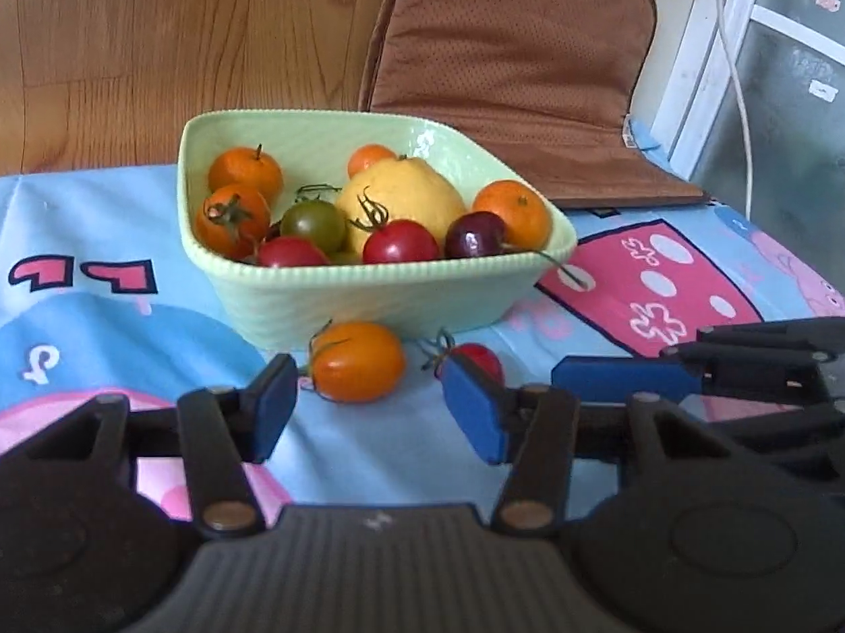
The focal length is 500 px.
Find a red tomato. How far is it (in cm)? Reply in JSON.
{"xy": [400, 239], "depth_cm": 18.5}
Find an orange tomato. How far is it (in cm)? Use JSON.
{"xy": [232, 221], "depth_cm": 17.5}
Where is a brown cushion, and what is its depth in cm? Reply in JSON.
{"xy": [509, 36], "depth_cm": 42.8}
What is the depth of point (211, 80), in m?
0.362
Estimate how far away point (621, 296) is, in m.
0.279
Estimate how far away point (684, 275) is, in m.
0.316
